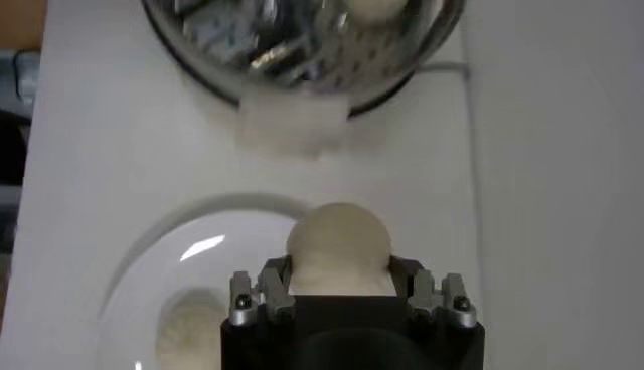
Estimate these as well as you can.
From the viewpoint of this photo, point 538,294 is 0.38 metres away.
Point 207,299 sits 0.40 metres from the camera.
The camera's distance to point 47,348 comes out to 0.36 metres.
Point 364,150 appears at a camera distance of 0.47 metres.
Between point 497,175 and point 573,258, the one that lies farther from the camera is point 497,175.
The distance between the lens and point 507,264 is 0.43 metres.
The real-world distance between point 538,294 and point 207,299 is approximately 0.39 metres.
